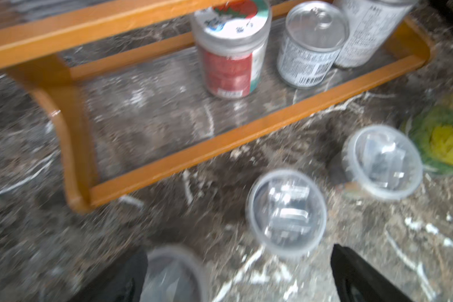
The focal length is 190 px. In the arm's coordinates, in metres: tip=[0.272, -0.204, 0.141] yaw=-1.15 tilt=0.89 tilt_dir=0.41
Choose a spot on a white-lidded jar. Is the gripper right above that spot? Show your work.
White-lidded jar: pixel (374, 3)
Spot straight below the gripper: (236, 245)
Error right in the image ≈ 0.142 m
Error up in the image ≈ 0.218 m
Image right, in the arm's axes = (cos(yaw), sin(yaw)) = (cos(-1.15), sin(-1.15)) = (0.408, -0.913)
Image up, in the arm's axes = (-sin(yaw), cos(yaw)) = (0.913, 0.408)
Move = error right * image right + error up * image up = 0.142 * (0.408, -0.913) + 0.218 * (0.913, 0.408) = (0.257, -0.041) m
New position = tip + move = (0.272, -0.204) + (0.257, -0.041) = (0.529, -0.245) m
Length of the move = sqrt(0.257^2 + (-0.041)^2) = 0.260 m
Lined up (within 0.02 m)? 0.260 >= 0.02, so no
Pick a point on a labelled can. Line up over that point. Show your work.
Labelled can: pixel (315, 36)
Spot straight below the gripper: (236, 245)
Error right in the image ≈ 0.089 m
Error up in the image ≈ 0.206 m
Image right, in the arm's axes = (cos(yaw), sin(yaw)) = (cos(-1.15), sin(-1.15)) = (0.408, -0.913)
Image up, in the arm's axes = (-sin(yaw), cos(yaw)) = (0.913, 0.408)
Move = error right * image right + error up * image up = 0.089 * (0.408, -0.913) + 0.206 * (0.913, 0.408) = (0.224, 0.003) m
New position = tip + move = (0.272, -0.204) + (0.224, 0.003) = (0.496, -0.201) m
Length of the move = sqrt(0.224^2 + 0.003^2) = 0.224 m
Lined up before moving (within 0.02 m)? 0.224 >= 0.02, so no
